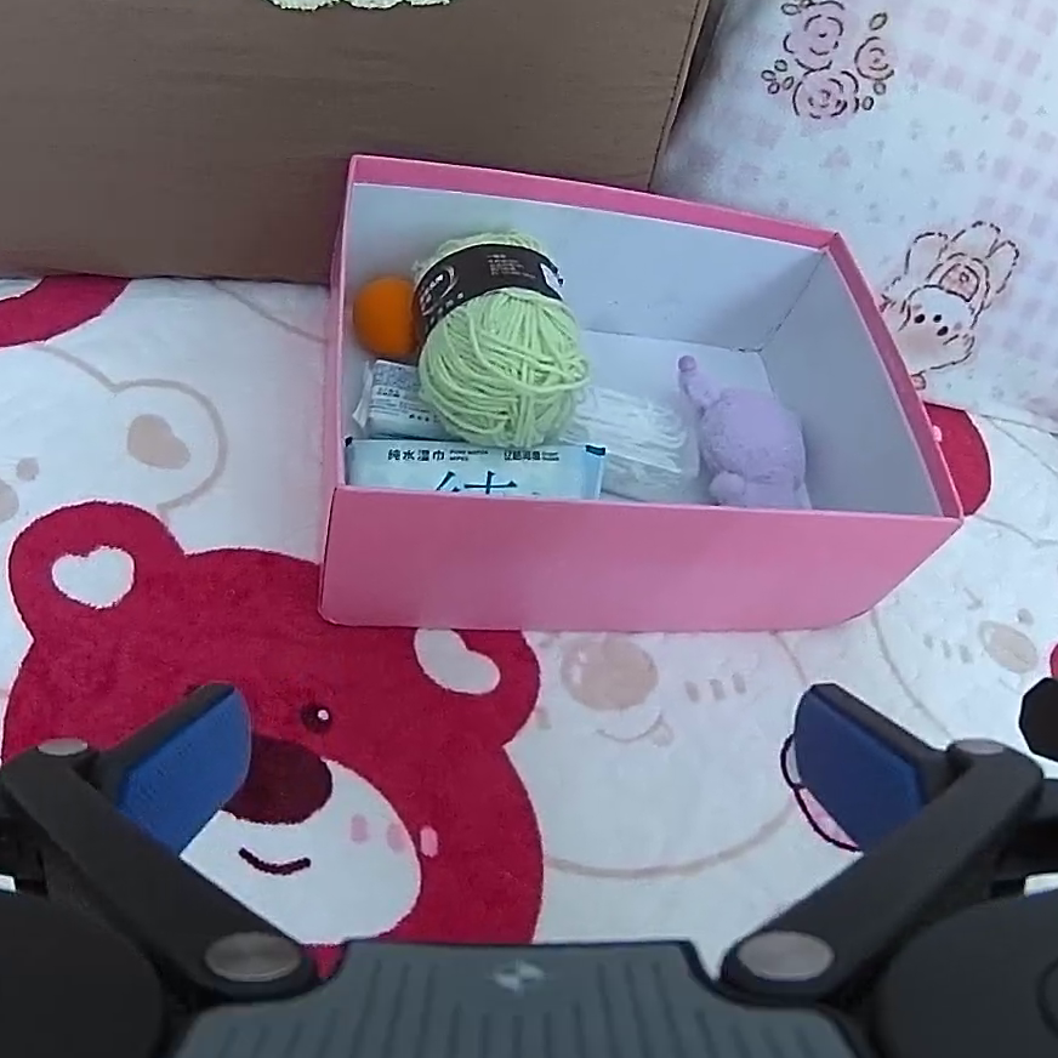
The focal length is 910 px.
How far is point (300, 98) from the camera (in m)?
0.417
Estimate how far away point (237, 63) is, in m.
0.400
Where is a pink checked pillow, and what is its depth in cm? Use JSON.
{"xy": [1013, 97], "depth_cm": 45.7}
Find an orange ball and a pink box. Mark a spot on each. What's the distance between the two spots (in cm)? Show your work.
Orange ball: pixel (382, 314), depth ≈ 47.8 cm
Pink box: pixel (626, 570), depth ≈ 38.5 cm
Difference in the image plane ≈ 17.4 cm
Depth difference = 47.8 - 38.5 = 9.3 cm
Distance = sqrt(difference in the image plane^2 + depth difference^2) = sqrt(17.4^2 + 9.3^2) = 19.7 cm
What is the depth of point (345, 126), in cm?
42.9
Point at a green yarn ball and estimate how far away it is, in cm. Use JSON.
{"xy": [501, 367], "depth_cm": 40.0}
